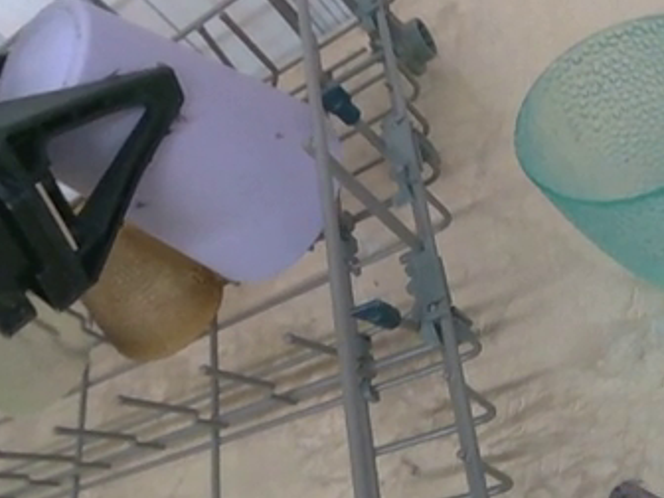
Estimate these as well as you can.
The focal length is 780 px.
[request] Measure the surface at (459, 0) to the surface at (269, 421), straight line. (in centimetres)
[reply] 28.7
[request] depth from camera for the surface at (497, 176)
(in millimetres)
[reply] 426
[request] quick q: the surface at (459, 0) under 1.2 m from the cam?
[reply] Yes.
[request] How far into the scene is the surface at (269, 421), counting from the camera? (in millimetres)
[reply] 425
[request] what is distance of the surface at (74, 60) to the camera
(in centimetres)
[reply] 25.1
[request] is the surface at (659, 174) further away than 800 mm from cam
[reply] No.
